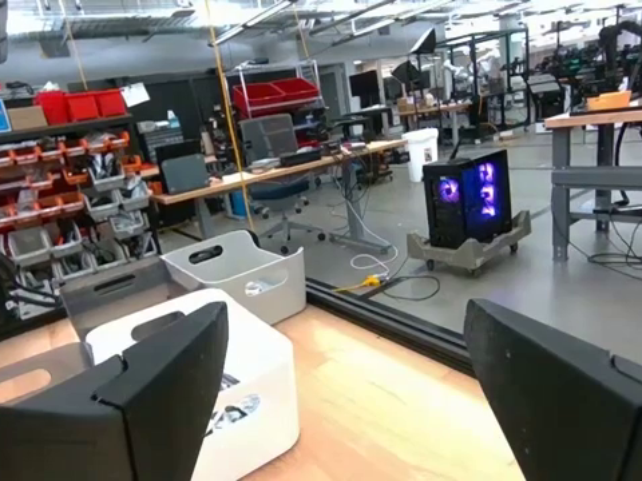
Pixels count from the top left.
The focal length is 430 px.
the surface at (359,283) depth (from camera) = 257 cm
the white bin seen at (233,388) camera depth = 30 cm
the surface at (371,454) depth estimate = 33 cm
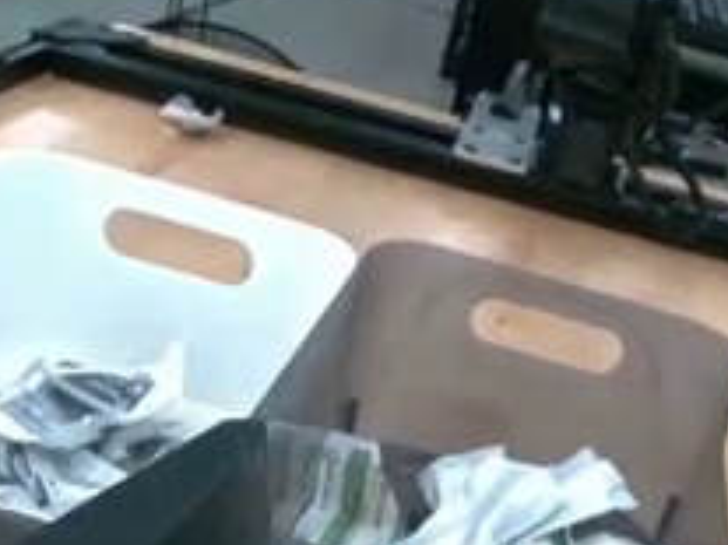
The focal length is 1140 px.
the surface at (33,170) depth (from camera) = 42 cm
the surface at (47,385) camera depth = 39 cm
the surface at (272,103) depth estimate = 80 cm
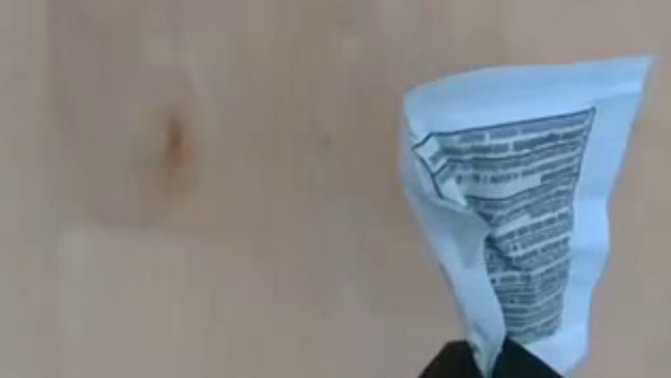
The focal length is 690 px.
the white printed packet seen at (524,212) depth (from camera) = 10 cm
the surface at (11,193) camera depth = 15 cm
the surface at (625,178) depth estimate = 15 cm
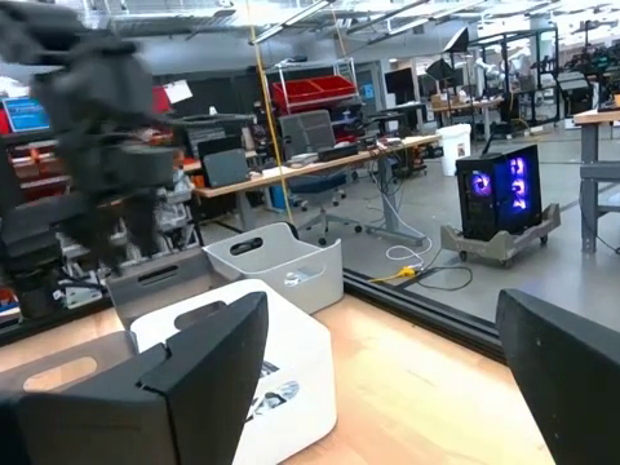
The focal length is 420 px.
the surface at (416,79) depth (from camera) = 439 cm
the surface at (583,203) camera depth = 230 cm
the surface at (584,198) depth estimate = 229 cm
